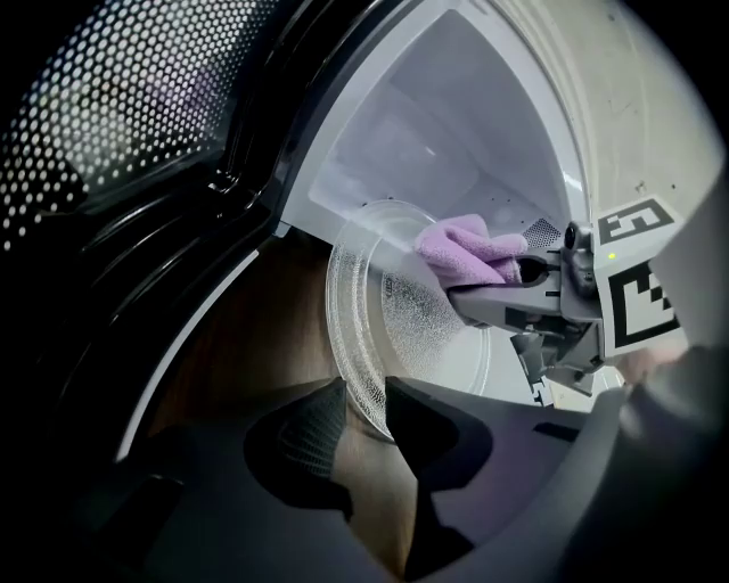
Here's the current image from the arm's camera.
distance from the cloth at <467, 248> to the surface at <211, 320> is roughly 0.190 meters
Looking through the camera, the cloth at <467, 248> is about 0.130 meters away.
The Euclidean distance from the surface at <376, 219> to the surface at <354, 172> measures 0.229 meters.
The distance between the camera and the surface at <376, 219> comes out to 0.153 meters.
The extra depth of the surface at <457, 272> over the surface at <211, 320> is 0.047 meters.
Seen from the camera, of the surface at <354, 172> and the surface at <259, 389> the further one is the surface at <354, 172>.
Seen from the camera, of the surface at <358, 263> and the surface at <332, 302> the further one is the surface at <358, 263>.
